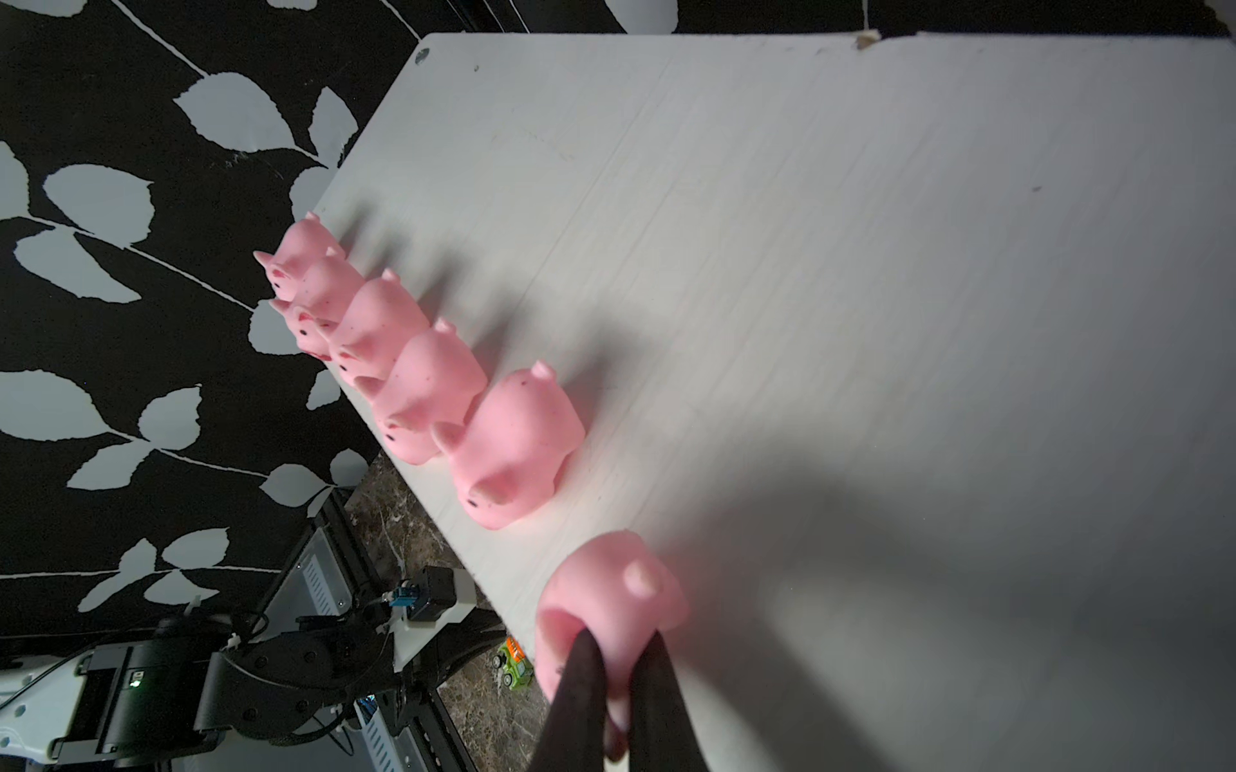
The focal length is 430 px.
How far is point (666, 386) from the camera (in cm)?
12.8
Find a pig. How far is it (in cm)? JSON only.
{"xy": [508, 454], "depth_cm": 11.9}
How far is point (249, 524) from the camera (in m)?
0.727
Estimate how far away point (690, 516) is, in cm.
11.3
